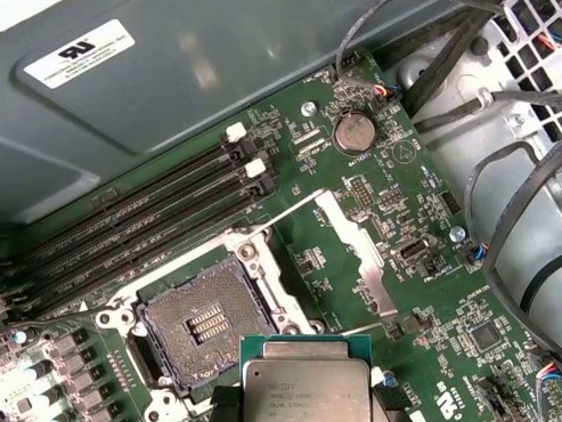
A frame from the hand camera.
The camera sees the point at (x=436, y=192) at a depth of two hundred thirty-five millimetres.
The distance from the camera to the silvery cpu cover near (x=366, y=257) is two hundred thirty-three millimetres.
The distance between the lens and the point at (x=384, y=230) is two hundred thirty-four millimetres.
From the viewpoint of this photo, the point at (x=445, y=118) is two hundred fifty-three millimetres away.
